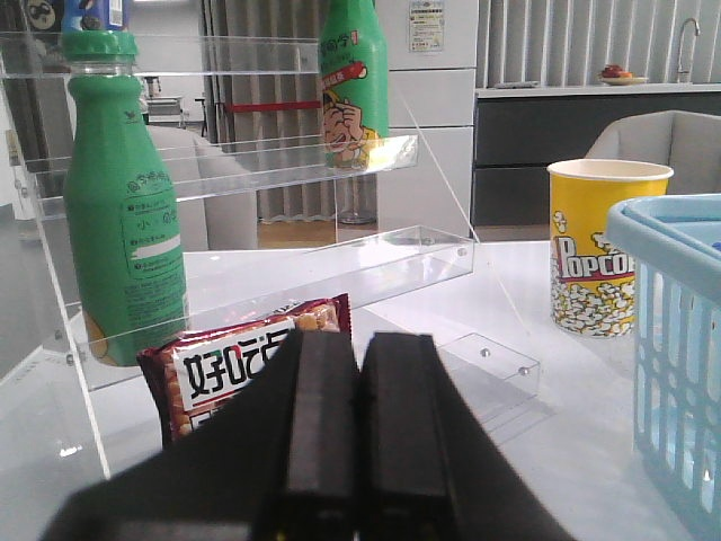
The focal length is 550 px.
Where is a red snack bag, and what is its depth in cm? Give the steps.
Location: (196, 372)
Opposite edges: (153, 398), (348, 313)
Size in the image = √((348 - 153)² + (398 - 313)²) = 213 px
True size ≈ 13.8 cm
Distance from the camera = focal length × true size / size in the image = 550 × 13.8 / 213 = 35.6 cm
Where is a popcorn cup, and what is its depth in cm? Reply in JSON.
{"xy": [592, 273], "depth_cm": 57.4}
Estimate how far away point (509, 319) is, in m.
0.651
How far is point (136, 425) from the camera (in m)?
0.470
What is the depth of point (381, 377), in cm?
9.4
